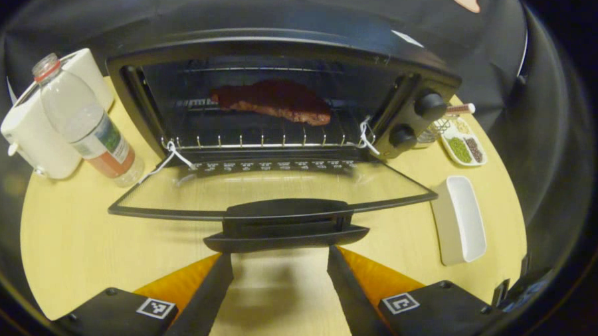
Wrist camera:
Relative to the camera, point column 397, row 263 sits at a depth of 22.3 centimetres.
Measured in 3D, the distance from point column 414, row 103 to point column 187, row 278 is 24.0 centimetres.
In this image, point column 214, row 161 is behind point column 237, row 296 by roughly 4.7 centimetres.
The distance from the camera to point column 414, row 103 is 17.6 centimetres.
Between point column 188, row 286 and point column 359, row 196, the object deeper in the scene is point column 359, row 196.
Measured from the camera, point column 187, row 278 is 9.5 centimetres away.
